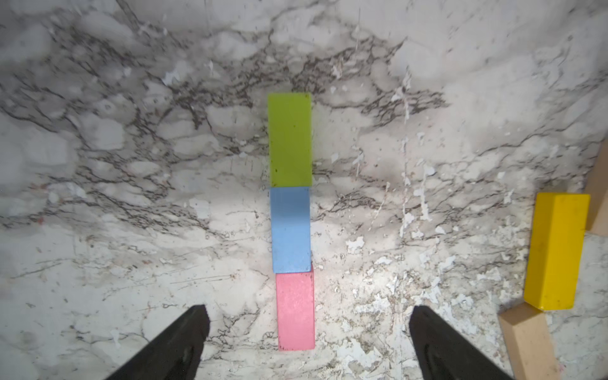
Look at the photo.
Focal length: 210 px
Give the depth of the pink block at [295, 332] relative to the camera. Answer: 6.2in or so.
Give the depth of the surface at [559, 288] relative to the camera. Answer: 6.7in or so.
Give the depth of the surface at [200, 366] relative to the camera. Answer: 7.0in or so.
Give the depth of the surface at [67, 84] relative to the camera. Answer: 5.8in or so.
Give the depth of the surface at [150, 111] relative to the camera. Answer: 6.0in or so.
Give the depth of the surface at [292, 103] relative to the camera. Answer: 5.6in or so.
